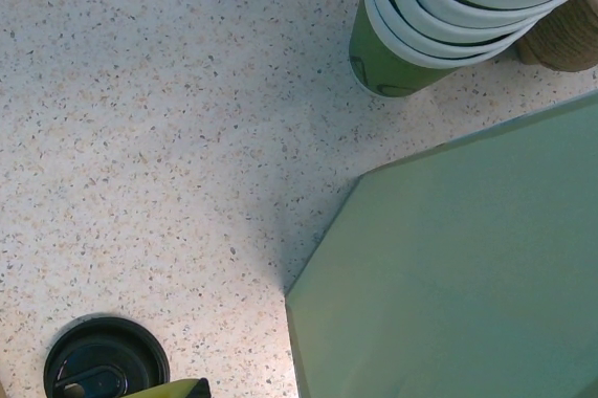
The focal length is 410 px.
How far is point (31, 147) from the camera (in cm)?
29.0
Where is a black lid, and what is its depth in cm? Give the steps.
Position in the image: (107, 358)
Opposite edges: (44, 377), (158, 341)
Size in the image = √((158 - 44)² + (377 - 341)²) = 120 px
True size ≈ 8.3 cm
Distance from the camera = focal length × true size / size in the image = 410 × 8.3 / 120 = 28.4 cm
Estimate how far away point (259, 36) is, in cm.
29.6
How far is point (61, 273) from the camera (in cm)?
29.8
